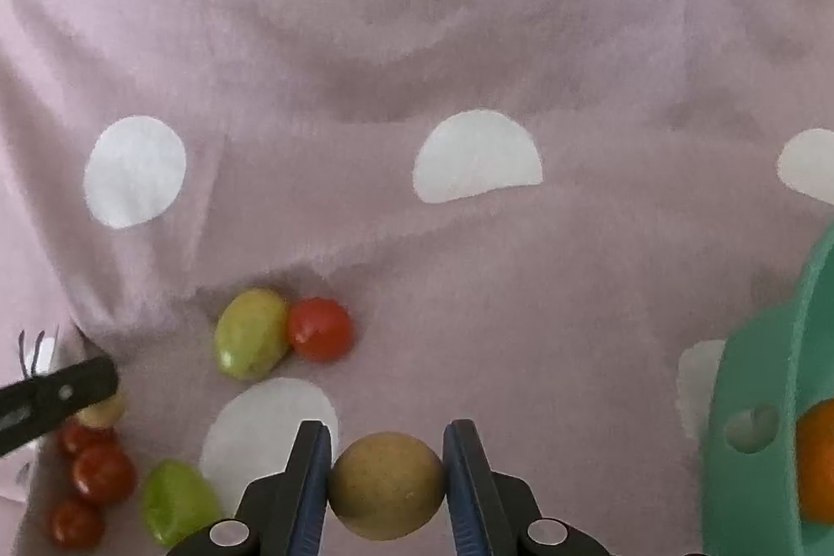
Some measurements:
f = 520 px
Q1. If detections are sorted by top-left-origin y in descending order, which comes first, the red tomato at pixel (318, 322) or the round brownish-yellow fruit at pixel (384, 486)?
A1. the round brownish-yellow fruit

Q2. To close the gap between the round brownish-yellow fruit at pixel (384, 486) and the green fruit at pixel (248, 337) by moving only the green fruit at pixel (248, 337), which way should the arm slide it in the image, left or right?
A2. right

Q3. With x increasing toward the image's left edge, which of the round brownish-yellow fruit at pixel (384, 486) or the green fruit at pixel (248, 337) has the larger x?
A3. the green fruit

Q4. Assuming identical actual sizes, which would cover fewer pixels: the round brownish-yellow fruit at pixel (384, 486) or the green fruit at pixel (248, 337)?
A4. the green fruit

